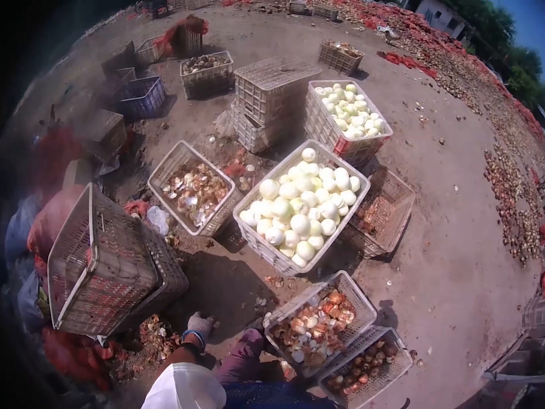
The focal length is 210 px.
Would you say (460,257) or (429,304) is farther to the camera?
(460,257)

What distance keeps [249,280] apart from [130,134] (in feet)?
5.542

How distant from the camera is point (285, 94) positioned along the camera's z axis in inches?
45.71

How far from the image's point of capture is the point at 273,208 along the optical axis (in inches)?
28.67

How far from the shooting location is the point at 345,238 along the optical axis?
1.249m

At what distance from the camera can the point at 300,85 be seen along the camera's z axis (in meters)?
1.158

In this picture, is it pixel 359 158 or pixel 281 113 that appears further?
pixel 281 113

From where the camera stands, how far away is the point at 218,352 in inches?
41.34

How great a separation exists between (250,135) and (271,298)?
1.056 m

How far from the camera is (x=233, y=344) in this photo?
1061mm

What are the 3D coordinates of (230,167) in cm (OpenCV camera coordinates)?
(-30.1, -25.9, 146.8)

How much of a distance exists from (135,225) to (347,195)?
877mm

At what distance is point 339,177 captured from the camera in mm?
858

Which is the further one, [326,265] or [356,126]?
[326,265]

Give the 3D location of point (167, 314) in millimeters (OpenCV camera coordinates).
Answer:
(-720, 696, 1115)

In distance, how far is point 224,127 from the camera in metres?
1.549

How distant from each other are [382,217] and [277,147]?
0.955 metres

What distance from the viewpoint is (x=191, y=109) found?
169.9 cm

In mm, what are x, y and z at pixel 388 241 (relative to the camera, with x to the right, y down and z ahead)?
(717, 231, 1154)

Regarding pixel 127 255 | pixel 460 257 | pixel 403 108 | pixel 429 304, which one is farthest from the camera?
pixel 403 108

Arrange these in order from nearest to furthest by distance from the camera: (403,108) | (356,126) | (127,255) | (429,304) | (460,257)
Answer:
1. (127,255)
2. (356,126)
3. (429,304)
4. (460,257)
5. (403,108)

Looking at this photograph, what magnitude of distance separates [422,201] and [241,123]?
1661mm

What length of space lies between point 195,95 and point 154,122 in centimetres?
45.9
